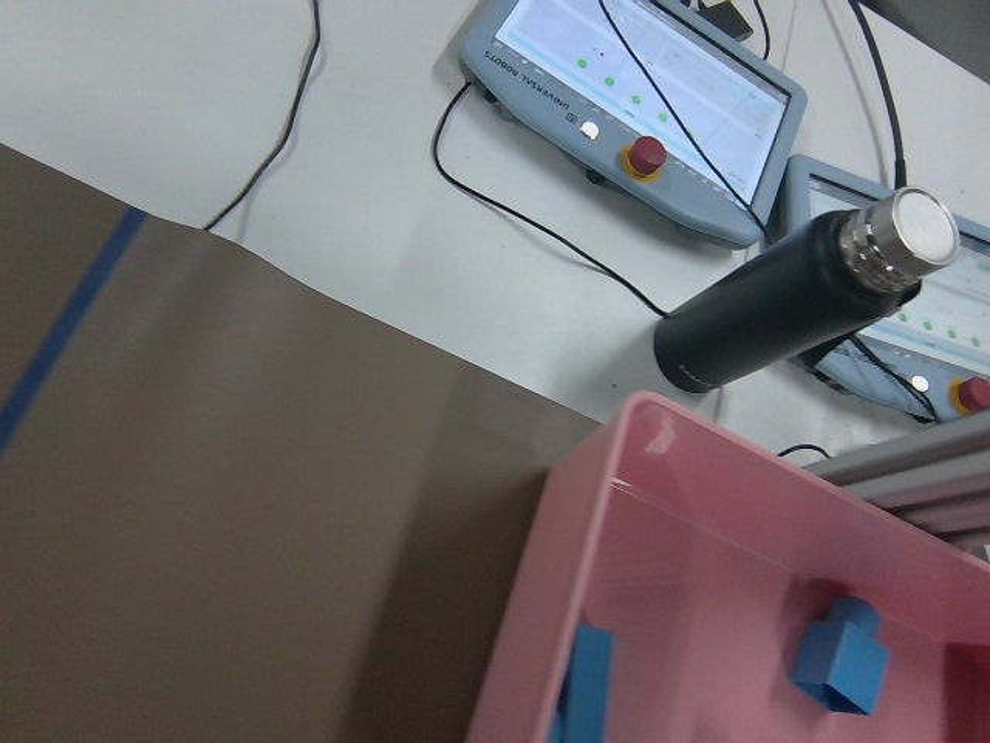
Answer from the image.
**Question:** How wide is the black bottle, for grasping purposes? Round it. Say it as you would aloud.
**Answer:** Seven centimetres

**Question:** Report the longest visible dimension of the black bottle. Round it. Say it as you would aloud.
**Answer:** Twenty-three centimetres

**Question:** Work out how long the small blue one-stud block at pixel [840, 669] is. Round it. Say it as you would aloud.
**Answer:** Six centimetres

